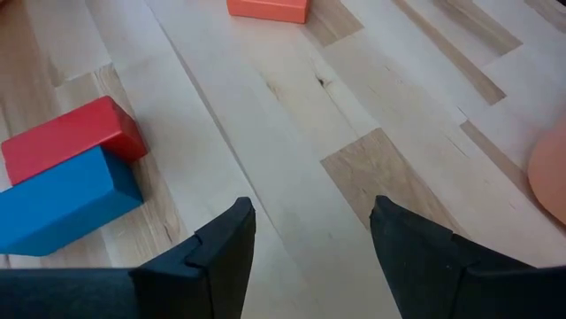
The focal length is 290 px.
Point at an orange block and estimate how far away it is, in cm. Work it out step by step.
Location: (289, 12)
Endpoints: (229, 11), (308, 11)
Span in the image = 308 − 229 = 79 px
Real span ≈ 6.1 cm
Depth = focal length × real span / span in the image = 290 × 6.1 / 79 = 22.4 cm
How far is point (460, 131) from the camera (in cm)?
18.0
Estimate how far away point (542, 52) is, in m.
0.202
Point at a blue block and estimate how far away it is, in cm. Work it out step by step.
Location: (83, 193)
Endpoints: (45, 171), (78, 237)
Span in the image = √((78 − 45)² + (237 − 171)²) = 74 px
Real span ≈ 3.9 cm
Depth = focal length × real span / span in the image = 290 × 3.9 / 74 = 15.3 cm
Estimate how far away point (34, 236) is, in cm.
13.7
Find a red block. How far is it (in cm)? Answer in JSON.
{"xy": [97, 124], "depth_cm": 15.6}
